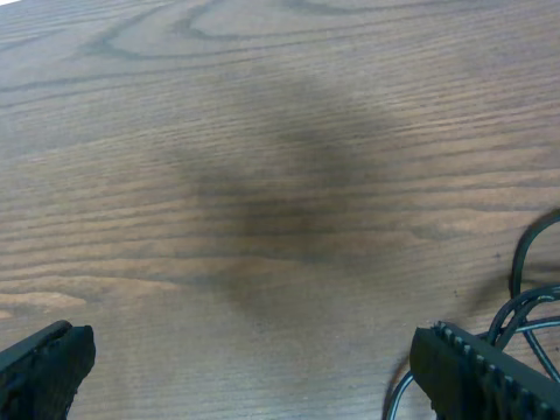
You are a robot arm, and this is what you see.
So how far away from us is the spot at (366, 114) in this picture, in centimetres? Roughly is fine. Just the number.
31
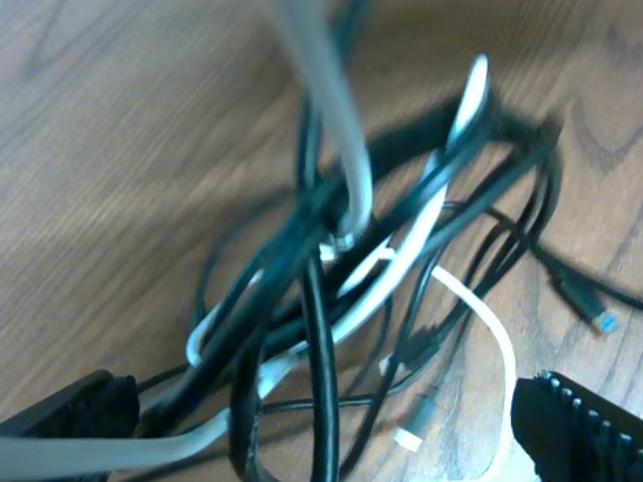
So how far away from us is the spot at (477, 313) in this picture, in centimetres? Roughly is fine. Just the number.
27
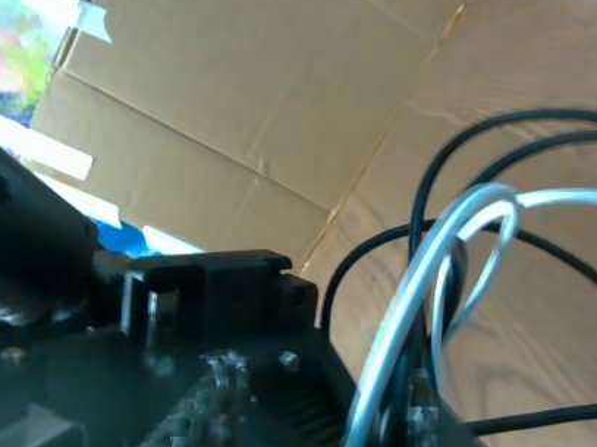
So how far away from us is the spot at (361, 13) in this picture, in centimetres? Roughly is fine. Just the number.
88
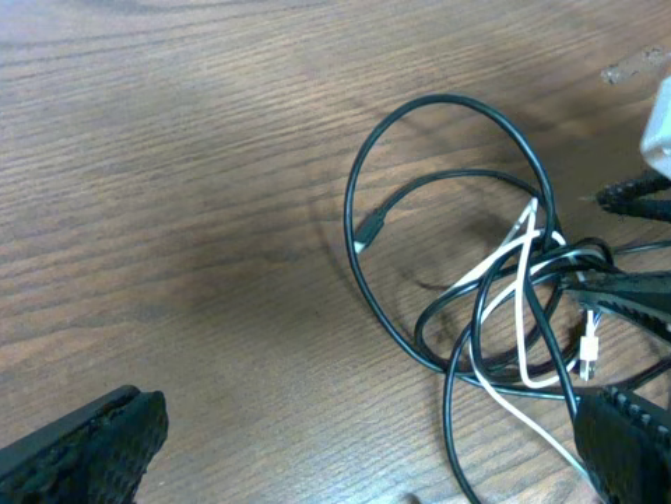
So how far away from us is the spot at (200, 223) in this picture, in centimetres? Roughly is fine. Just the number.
29
